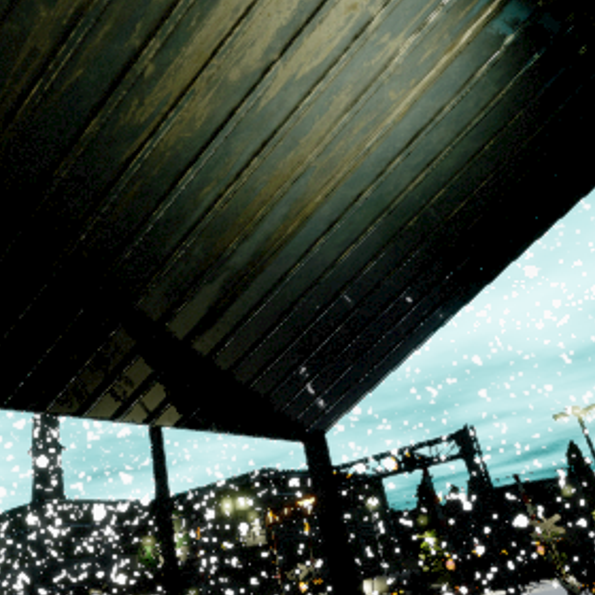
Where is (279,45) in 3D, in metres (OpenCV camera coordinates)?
(-0.16, -1.81, 4.78)

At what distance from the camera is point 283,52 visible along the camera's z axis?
484 cm

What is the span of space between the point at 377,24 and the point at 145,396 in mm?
4301

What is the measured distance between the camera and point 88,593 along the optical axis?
6506 centimetres

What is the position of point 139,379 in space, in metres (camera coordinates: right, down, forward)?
(-1.66, 0.82, 6.84)

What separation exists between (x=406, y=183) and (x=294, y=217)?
1263 mm

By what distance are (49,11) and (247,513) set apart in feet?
234

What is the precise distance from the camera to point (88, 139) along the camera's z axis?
4477 millimetres

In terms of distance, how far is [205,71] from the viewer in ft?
15.1

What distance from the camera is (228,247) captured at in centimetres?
608

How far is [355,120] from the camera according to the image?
5.75 meters

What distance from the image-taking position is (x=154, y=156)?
4888mm

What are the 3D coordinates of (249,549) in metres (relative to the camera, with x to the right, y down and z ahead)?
(-5.05, 23.63, 65.73)

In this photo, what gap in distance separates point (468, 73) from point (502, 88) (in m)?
0.56

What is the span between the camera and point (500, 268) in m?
9.19

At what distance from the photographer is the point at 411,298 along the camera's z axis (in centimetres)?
855

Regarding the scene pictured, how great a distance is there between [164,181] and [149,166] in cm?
22
